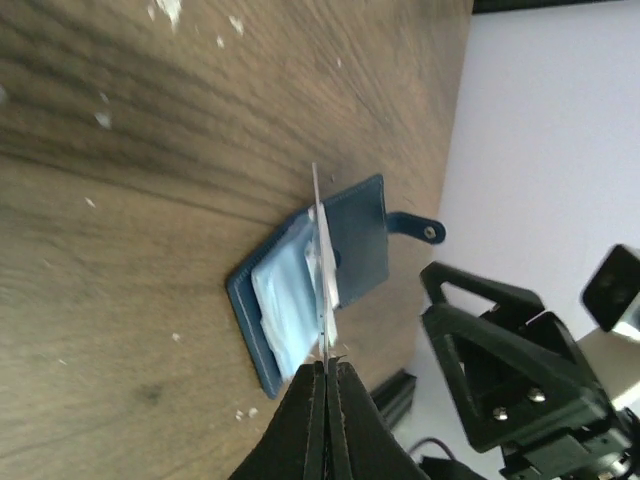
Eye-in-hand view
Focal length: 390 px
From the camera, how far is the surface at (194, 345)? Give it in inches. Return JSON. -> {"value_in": 7.9}
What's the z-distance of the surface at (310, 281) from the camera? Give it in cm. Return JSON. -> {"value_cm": 26.8}
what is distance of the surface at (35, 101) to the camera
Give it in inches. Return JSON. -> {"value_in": 4.8}
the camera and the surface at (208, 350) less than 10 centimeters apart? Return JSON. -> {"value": false}
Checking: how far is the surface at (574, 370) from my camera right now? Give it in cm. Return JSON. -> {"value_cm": 18.7}
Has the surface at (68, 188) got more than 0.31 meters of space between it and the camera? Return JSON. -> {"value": false}
